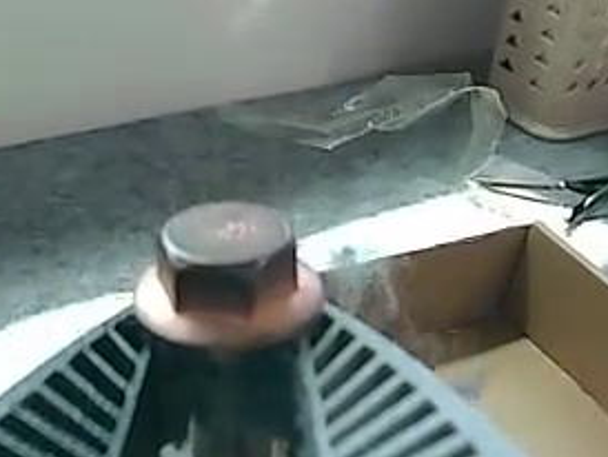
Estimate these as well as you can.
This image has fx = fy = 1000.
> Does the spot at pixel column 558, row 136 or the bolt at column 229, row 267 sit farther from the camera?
spot at pixel column 558, row 136
